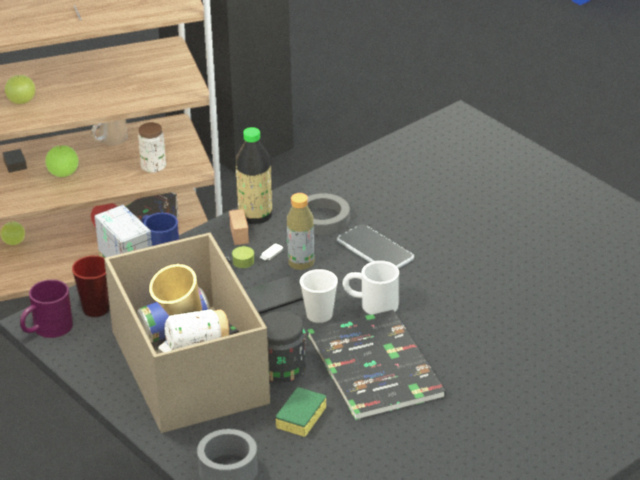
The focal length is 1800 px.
Prompt: Point x=161, y=44 is how far from the camera?
Response: The camera is 14.9 ft from point x=161, y=44.

Prompt: The cap near x=243, y=257 is how far from the camera?
Response: The camera is 11.4 ft from the cap near x=243, y=257.

Prompt: The bottle near x=254, y=179 is how far from the camera?
Response: The camera is 11.6 ft from the bottle near x=254, y=179.

Prompt: The phone near x=374, y=246 is how far from the camera?
Response: The camera is 11.5 ft from the phone near x=374, y=246.

Prompt: The jar near x=195, y=328 is how far from the camera?
Response: The camera is 10.0 ft from the jar near x=195, y=328.

Prompt: Point x=325, y=282 is how far from the camera?
Response: The camera is 11.0 ft from point x=325, y=282.

Prompt: camera to point x=285, y=94 distance pls
Response: 16.0 ft, roughly.

Prompt: Need to know the nearer one: point x=243, y=45 or point x=407, y=374.
Response: I'd say point x=407, y=374.

